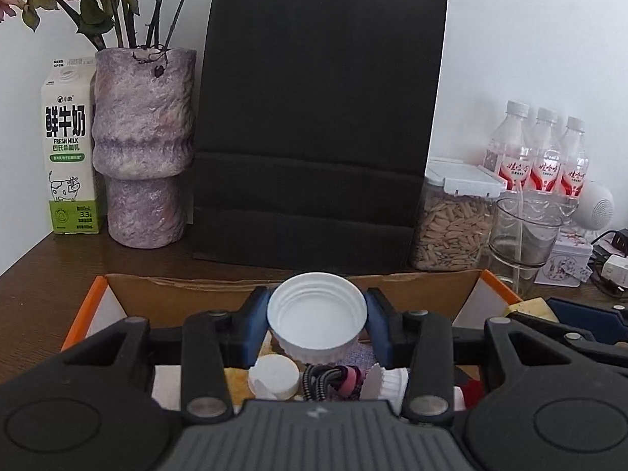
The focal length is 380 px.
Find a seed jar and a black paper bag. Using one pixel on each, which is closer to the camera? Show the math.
Seed jar: at (453, 224), depth ~ 44.0 cm
Black paper bag: at (321, 117), depth ~ 39.4 cm
Comparison: 39.4 < 44.0
Closer to the camera: black paper bag
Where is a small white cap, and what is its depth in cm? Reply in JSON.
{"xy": [273, 376], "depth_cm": 19.5}
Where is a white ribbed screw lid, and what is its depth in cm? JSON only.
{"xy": [316, 310], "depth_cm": 13.2}
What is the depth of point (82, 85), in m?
0.386
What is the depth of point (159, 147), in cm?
39.6
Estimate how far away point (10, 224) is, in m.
0.534
